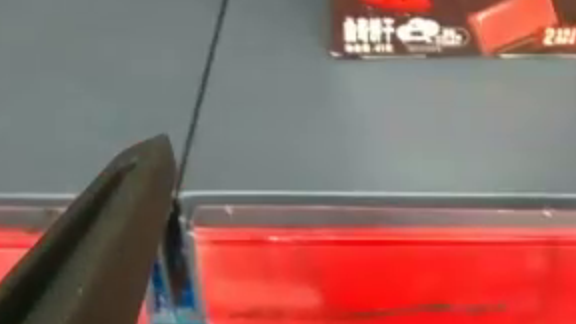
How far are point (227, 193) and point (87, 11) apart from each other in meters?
0.10

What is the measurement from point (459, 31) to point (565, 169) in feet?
0.18

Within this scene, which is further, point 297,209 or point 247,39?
point 247,39

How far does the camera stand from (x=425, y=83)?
210mm

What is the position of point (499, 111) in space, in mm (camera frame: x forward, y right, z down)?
(199, 66, -16)

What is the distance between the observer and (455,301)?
189 millimetres

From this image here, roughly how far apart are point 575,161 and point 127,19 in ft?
0.54

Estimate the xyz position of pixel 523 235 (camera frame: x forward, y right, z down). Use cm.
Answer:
(17.3, 6.5, 2.0)

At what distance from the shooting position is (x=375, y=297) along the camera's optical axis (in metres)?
0.19

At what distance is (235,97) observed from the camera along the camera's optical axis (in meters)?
0.22

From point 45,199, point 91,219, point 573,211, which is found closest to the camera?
point 91,219

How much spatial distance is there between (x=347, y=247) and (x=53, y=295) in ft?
0.34

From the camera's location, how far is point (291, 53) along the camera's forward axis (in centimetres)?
22.7

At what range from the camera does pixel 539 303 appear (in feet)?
0.60

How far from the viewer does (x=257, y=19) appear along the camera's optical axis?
0.789 ft

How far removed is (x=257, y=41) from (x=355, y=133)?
0.183 feet

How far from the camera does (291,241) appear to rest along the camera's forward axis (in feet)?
0.61

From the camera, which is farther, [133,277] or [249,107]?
[249,107]

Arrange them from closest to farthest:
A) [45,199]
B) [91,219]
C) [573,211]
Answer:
[91,219] < [573,211] < [45,199]

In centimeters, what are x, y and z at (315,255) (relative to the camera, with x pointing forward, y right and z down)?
(18.7, 0.8, 2.7)

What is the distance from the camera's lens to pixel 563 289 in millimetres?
180

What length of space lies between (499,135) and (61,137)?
13.6cm

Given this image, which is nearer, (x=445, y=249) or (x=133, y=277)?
(x=133, y=277)
